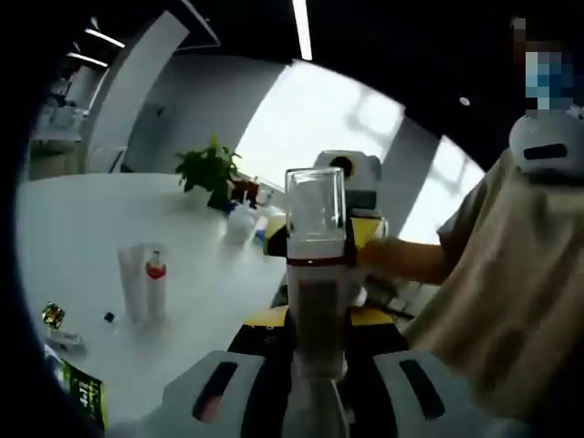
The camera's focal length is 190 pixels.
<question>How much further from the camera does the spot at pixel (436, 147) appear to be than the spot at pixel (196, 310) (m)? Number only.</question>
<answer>1.77</answer>
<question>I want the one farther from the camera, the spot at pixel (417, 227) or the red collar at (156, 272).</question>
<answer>spot at pixel (417, 227)</answer>
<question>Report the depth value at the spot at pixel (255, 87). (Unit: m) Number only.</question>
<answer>2.11</answer>
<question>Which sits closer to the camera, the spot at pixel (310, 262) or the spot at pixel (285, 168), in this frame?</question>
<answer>spot at pixel (310, 262)</answer>
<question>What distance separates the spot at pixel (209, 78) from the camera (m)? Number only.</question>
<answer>2.00</answer>
